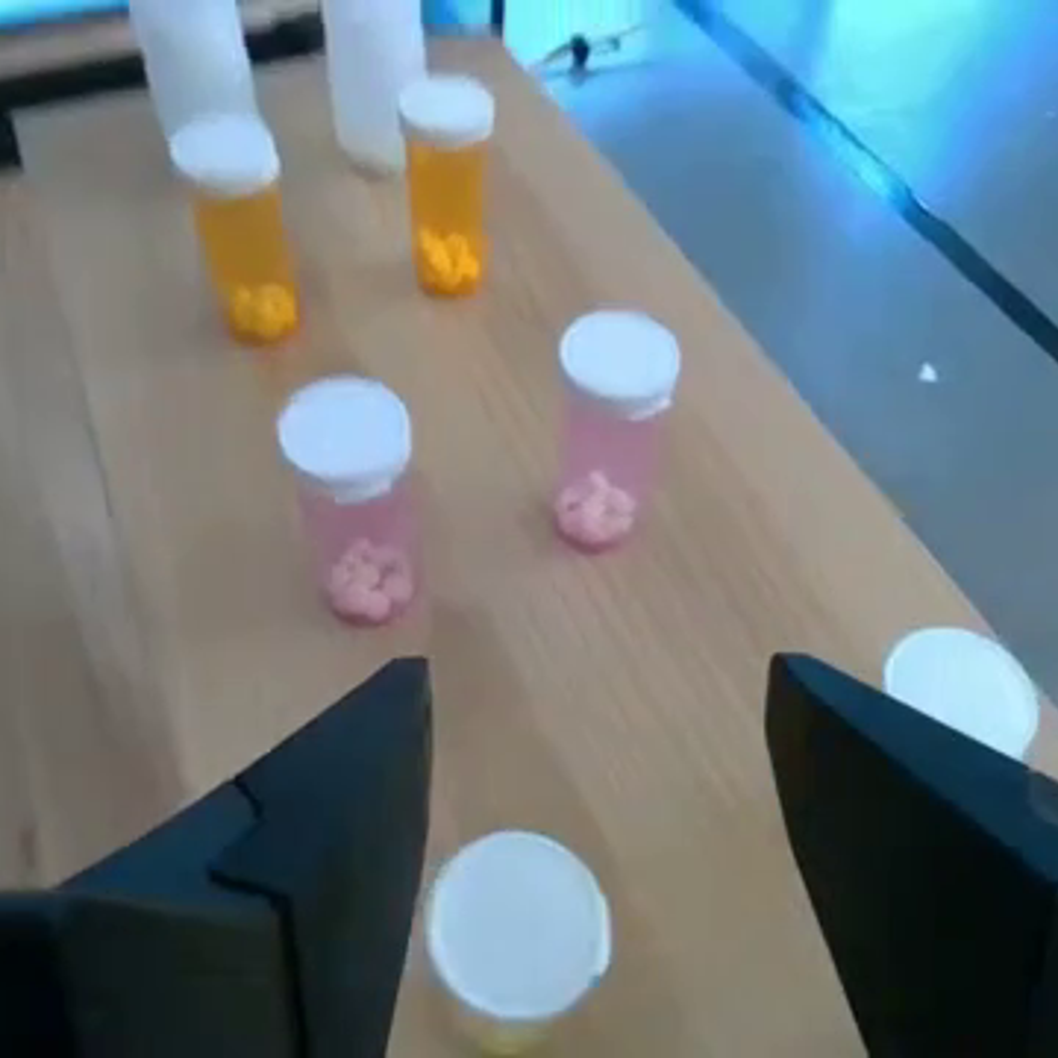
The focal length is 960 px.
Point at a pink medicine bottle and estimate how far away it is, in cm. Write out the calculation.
Location: (345, 436)
Endpoints: (302, 514), (404, 487)
Size in the image = sqrt((404 - 302)^2 + (514 - 487)^2) = 106 px
Physical size: about 2.3 cm
Depth = focal length * physical size / size in the image = 960 * 2.3 / 106 = 20.8 cm
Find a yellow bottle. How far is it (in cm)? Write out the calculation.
Location: (221, 145)
Endpoints: (213, 116), (280, 335)
Size in the image = sqrt((280 - 213)^2 + (335 - 116)^2) = 229 px
Physical size: about 6.3 cm
Depth = focal length * physical size / size in the image = 960 * 6.3 / 229 = 26.4 cm
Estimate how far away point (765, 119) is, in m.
2.150
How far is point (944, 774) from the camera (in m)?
0.075
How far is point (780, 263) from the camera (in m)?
1.864
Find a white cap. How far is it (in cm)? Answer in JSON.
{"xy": [959, 680], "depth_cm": 16.4}
